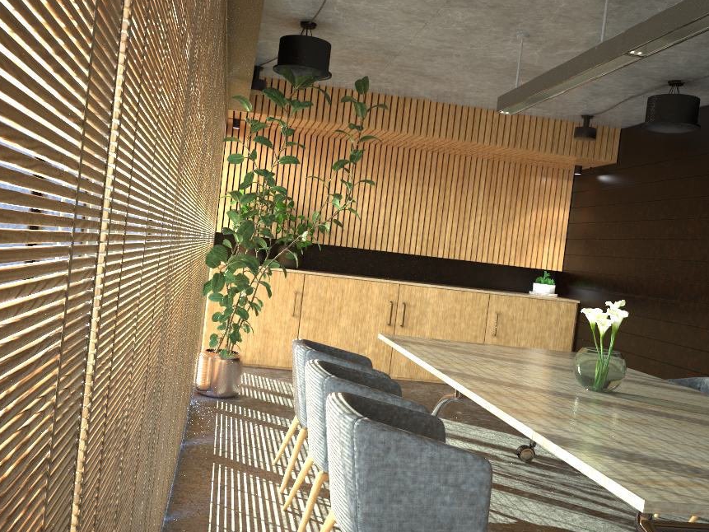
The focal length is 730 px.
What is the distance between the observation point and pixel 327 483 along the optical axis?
4.92 m

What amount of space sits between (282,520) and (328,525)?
907 millimetres

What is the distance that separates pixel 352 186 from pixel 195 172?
12.6ft

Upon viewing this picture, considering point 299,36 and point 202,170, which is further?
point 299,36

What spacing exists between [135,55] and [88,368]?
1.65ft

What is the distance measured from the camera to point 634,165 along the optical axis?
29.2 ft

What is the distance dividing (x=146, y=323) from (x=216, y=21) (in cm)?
247

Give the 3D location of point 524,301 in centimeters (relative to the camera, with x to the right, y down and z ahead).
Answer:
(225, 47, 972)

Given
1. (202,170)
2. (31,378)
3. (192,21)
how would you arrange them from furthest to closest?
1. (202,170)
2. (192,21)
3. (31,378)

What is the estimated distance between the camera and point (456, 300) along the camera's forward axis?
31.4 feet

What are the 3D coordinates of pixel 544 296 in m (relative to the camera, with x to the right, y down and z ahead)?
(2.54, 0.41, 9.85)

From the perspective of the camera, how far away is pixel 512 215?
10289 millimetres

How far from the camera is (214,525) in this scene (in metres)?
3.96

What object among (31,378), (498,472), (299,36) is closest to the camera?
(31,378)

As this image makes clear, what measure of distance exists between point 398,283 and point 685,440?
6296mm

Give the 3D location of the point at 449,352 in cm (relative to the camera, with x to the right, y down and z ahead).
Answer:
(69, 63, 531)

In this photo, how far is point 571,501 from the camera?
204 inches

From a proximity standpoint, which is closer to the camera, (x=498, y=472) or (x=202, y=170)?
(x=202, y=170)

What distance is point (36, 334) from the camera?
72 cm

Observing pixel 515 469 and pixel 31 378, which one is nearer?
pixel 31 378

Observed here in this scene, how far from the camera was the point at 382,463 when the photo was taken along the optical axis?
9.40ft

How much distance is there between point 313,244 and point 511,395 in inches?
254

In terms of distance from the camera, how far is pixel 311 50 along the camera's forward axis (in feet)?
20.1
